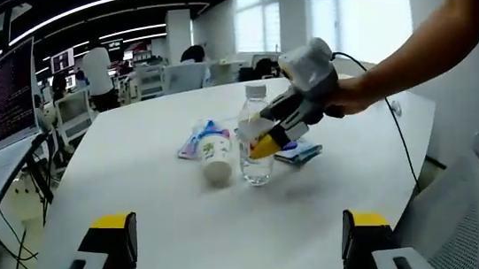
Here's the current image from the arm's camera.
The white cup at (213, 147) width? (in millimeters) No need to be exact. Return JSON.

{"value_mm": 56}

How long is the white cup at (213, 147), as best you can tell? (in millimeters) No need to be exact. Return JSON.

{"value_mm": 96}

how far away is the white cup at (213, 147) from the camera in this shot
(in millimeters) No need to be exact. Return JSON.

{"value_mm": 351}

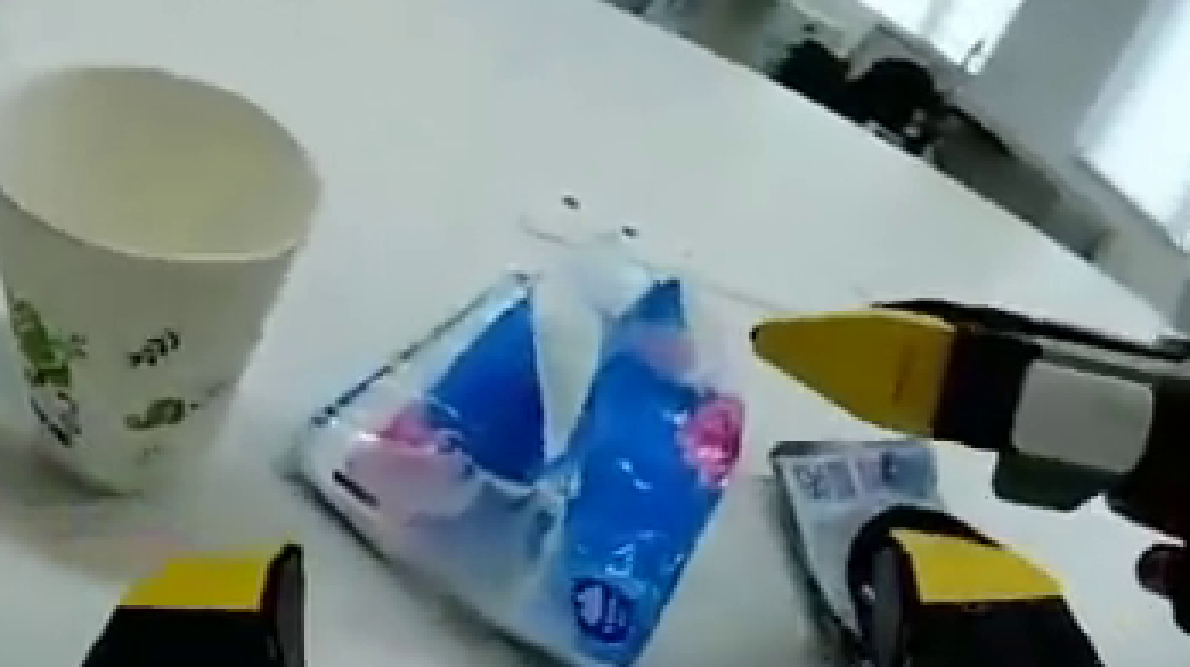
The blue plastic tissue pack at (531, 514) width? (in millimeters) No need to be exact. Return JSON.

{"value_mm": 107}

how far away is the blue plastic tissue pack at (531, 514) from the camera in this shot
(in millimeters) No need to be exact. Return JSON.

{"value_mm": 157}

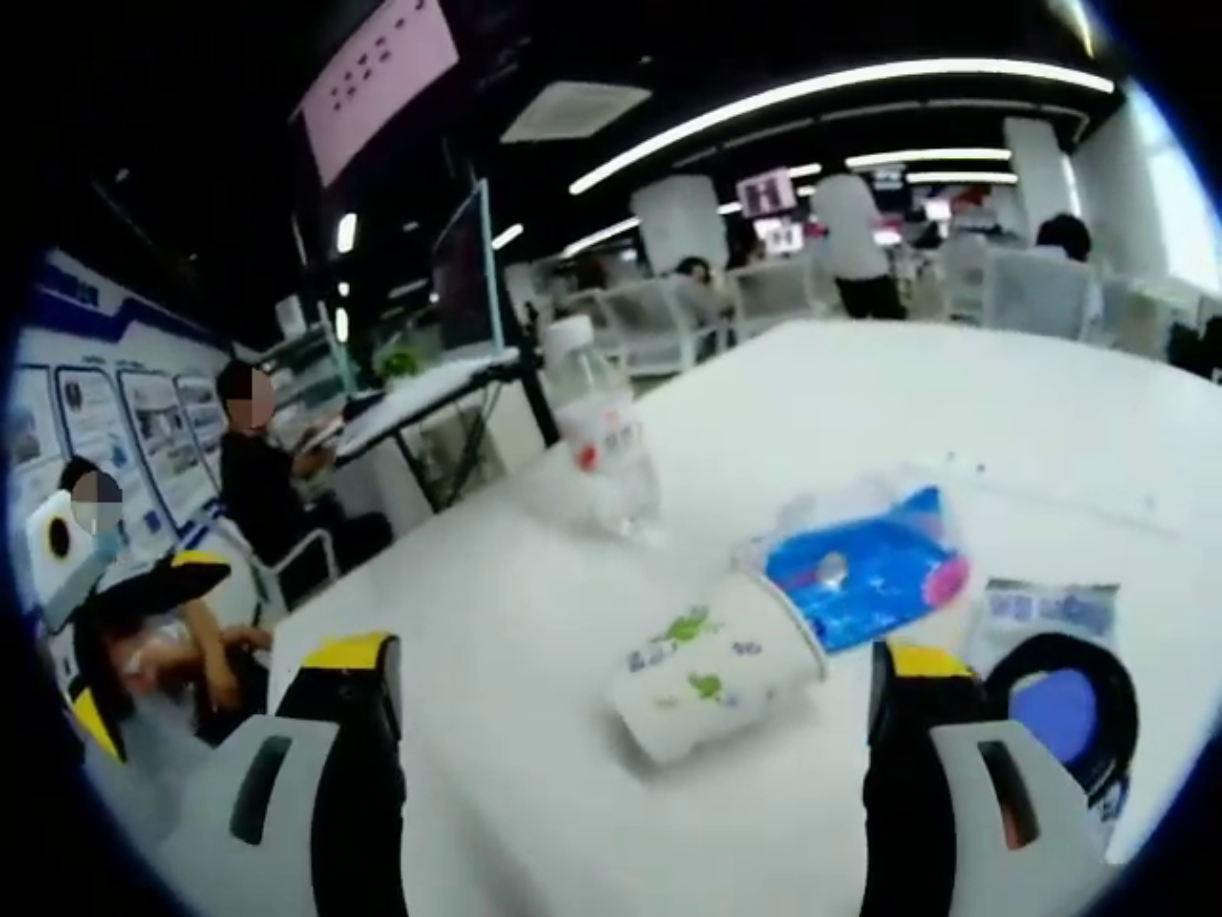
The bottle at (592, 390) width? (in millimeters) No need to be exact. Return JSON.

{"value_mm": 58}

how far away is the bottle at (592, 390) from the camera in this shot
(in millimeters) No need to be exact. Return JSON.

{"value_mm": 282}

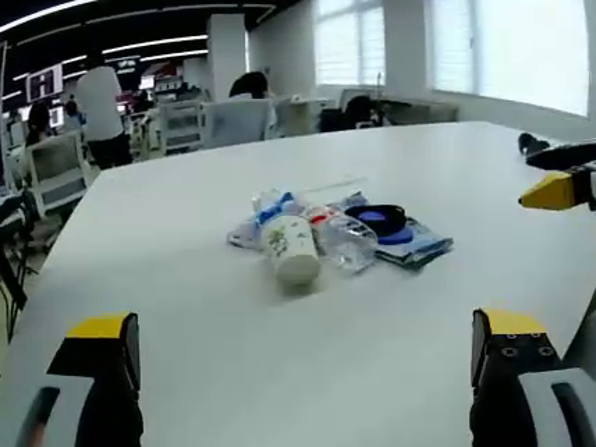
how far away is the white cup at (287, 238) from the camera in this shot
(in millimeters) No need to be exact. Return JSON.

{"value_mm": 352}

